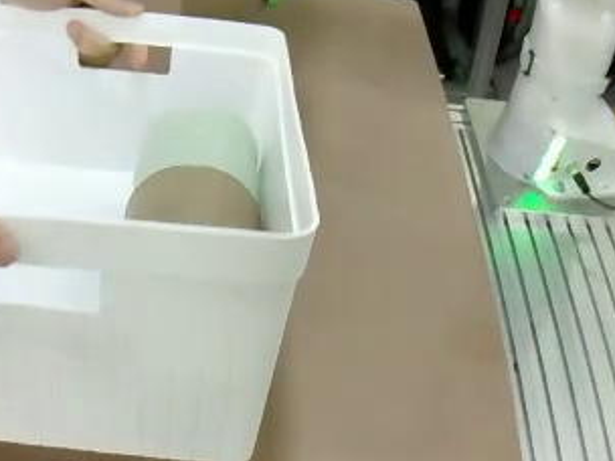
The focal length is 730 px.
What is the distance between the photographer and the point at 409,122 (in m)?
0.818

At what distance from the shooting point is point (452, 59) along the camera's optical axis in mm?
2457

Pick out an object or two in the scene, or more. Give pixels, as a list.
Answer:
- basket [142, 364]

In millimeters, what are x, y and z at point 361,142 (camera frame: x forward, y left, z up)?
(782, -59, 94)

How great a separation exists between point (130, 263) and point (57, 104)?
11.54 inches

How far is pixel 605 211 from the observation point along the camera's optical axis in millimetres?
973

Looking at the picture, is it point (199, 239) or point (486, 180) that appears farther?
point (486, 180)

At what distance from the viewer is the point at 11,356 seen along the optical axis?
303 mm

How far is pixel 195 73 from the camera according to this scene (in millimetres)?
531

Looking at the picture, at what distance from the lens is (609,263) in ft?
2.984

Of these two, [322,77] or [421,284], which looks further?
[322,77]

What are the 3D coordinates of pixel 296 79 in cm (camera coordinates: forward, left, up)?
(85.4, 1.0, 17.7)

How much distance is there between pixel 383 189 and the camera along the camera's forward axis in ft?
2.398

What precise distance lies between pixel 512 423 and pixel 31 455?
369 mm

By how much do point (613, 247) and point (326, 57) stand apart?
0.450 m

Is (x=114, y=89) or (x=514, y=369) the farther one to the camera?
(x=514, y=369)

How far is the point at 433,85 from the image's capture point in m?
0.881

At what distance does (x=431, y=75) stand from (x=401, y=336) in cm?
41.6
